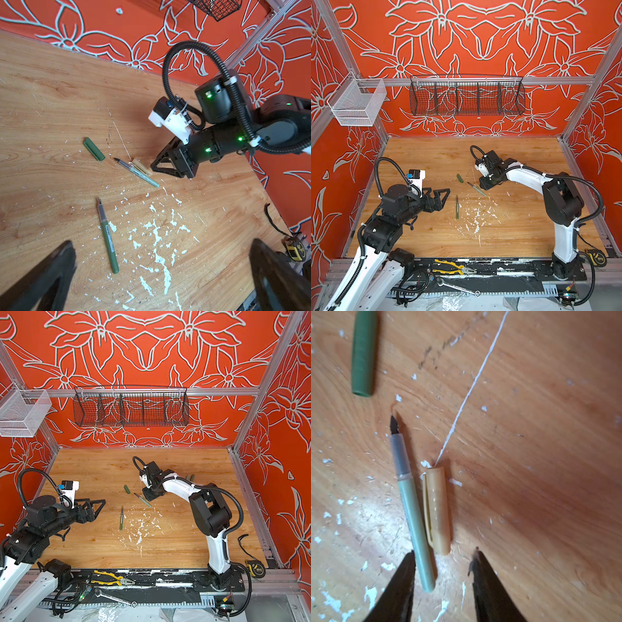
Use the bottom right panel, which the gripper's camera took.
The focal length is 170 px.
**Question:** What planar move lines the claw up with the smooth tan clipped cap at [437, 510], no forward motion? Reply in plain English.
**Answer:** Roughly 0.6 centimeters to the left and 0.4 centimeters up.

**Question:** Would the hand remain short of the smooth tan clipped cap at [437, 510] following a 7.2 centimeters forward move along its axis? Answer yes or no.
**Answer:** No.

